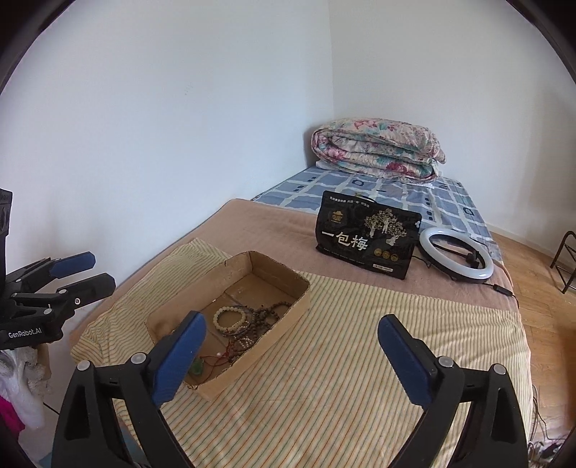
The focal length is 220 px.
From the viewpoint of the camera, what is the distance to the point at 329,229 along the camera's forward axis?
1.666 ft

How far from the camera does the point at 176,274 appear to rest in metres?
0.482

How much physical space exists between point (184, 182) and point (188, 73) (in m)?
0.348

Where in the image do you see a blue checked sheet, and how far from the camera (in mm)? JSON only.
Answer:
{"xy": [364, 187], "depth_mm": 949}

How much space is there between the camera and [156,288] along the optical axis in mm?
446

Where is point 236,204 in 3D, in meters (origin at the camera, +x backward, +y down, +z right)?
(-0.765, -0.161, -0.188)

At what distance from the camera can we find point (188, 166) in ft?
1.922

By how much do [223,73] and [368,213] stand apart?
653 mm

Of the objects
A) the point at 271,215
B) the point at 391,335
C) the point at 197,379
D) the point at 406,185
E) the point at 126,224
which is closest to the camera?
the point at 391,335

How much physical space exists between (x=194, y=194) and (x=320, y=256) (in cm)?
43.4

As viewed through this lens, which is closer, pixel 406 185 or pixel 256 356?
pixel 256 356

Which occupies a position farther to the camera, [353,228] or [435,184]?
[435,184]

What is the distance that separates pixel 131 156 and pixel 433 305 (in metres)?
0.774

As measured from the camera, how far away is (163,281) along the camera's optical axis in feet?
1.525

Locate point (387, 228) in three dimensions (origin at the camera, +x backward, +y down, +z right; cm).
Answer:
(-43.8, -4.6, 20.9)

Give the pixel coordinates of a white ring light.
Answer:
(455, 257)

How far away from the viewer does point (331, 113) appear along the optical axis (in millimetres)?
1365

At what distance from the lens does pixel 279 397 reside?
26.5cm

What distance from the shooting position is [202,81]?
496mm
